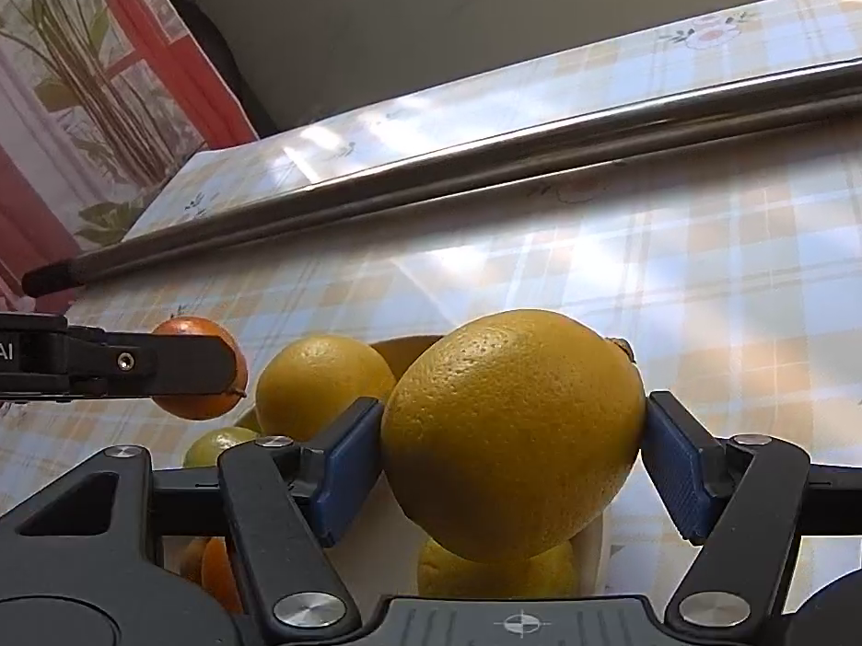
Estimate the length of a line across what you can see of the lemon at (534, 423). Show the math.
Actual span ≈ 5.0 cm
Endpoints: (393, 491), (639, 374)
Apparent span = √((639 - 393)² + (491 - 374)²) = 272 px
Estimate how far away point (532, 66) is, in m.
0.55
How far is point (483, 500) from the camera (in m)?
0.11
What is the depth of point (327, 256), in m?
0.44
